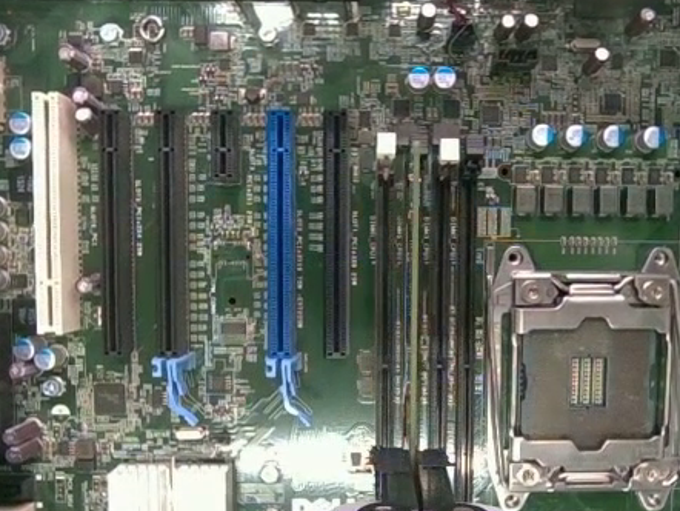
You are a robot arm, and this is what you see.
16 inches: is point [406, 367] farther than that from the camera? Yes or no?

no

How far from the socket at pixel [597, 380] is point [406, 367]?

2.9 inches

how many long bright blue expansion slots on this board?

There is one long bright blue slot.

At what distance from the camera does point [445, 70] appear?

8.6 inches

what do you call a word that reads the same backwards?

A palindrome

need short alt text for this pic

Top-down view of a green computer motherboard with expansion slots, memory slots and a metal-framed processor socket.

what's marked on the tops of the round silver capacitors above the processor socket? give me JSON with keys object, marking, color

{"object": "round silver capacitors", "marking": "colored patch on part of the top", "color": "blue"}

